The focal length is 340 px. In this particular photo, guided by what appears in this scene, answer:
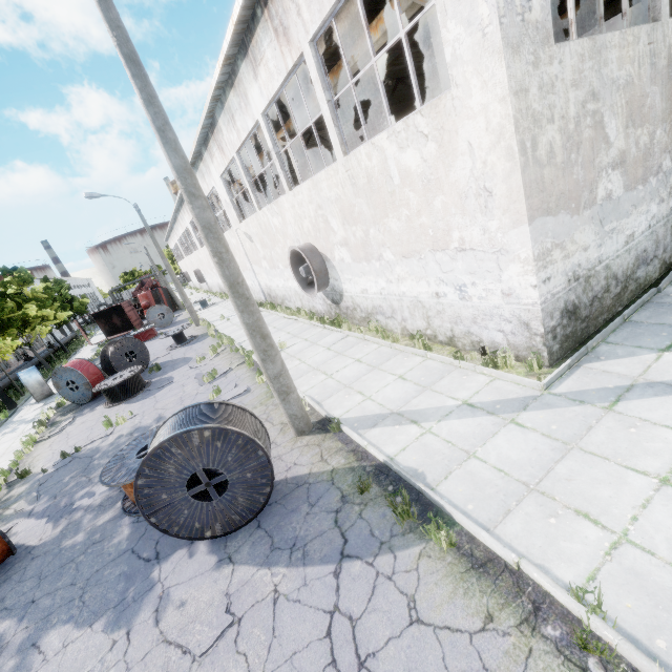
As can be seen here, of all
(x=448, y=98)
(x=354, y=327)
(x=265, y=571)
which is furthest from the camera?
(x=354, y=327)

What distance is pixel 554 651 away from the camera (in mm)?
3070

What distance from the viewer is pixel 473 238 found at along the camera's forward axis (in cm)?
679

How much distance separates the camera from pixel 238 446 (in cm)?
529

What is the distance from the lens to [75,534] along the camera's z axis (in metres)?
7.11

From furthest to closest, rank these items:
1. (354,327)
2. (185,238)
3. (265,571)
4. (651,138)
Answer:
(185,238)
(354,327)
(651,138)
(265,571)

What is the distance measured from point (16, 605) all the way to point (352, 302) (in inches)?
426

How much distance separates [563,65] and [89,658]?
1136cm

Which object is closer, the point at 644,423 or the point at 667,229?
the point at 644,423

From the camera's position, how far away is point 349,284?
11992 millimetres

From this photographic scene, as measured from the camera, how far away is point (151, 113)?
5.45 m

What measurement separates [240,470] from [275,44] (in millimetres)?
10867

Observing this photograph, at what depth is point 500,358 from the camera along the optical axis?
707 cm

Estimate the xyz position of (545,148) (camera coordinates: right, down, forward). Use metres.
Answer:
(3.53, -3.16, 5.66)

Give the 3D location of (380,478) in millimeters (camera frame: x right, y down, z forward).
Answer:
(749, 2388, 5641)

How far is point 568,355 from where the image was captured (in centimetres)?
688

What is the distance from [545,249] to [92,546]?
10275mm

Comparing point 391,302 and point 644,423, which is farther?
point 391,302

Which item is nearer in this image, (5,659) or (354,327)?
(5,659)

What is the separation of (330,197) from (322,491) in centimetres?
840

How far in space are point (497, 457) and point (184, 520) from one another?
5058 mm

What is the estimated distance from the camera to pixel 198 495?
18.0ft

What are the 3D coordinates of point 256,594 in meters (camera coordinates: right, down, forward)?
(-1.07, 3.50, 4.54)
